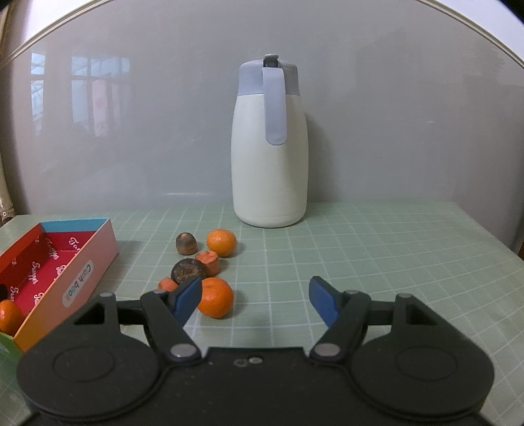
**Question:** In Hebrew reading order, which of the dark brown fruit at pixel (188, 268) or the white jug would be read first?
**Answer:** The white jug.

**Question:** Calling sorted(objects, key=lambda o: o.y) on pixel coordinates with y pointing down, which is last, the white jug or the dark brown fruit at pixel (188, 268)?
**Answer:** The dark brown fruit.

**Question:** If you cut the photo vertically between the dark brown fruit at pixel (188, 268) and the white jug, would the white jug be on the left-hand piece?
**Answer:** No.

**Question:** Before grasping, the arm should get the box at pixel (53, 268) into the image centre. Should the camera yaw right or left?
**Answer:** Left.

